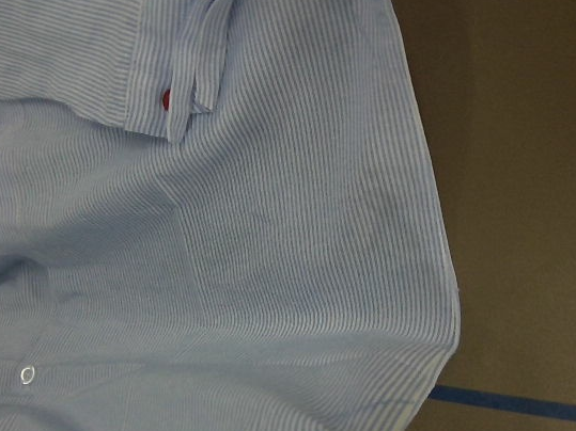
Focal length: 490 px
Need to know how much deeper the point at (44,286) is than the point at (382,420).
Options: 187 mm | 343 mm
187 mm
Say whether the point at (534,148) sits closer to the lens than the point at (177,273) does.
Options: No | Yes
Yes
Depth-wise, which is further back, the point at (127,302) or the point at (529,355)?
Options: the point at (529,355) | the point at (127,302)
the point at (127,302)
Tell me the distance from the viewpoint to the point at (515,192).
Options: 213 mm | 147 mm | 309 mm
213 mm
